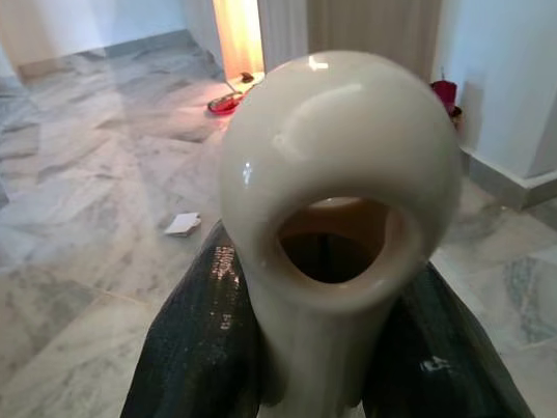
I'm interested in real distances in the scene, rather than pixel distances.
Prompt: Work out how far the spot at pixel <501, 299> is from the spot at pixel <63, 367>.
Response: The real-world distance between the spot at pixel <501, 299> and the spot at pixel <63, 367> is approximately 103.3 cm.

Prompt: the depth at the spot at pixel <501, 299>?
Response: From where the picture was taken, the spot at pixel <501, 299> is about 100.2 cm away.

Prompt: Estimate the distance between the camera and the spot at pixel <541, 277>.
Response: The spot at pixel <541, 277> has a depth from the camera of 103.9 cm.

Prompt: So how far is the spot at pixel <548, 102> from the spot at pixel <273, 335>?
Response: The direct distance between the spot at pixel <548, 102> and the spot at pixel <273, 335> works out to 123.4 cm.

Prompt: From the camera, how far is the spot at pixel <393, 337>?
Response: The spot at pixel <393, 337> appears at a camera distance of 6.8 cm.

